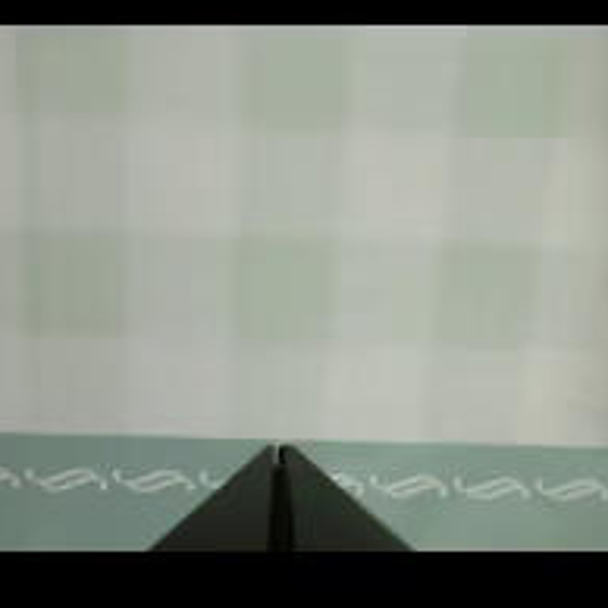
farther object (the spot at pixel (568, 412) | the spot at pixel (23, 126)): spot at pixel (568, 412)
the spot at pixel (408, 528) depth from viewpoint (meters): 0.32
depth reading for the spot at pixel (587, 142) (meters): 0.30
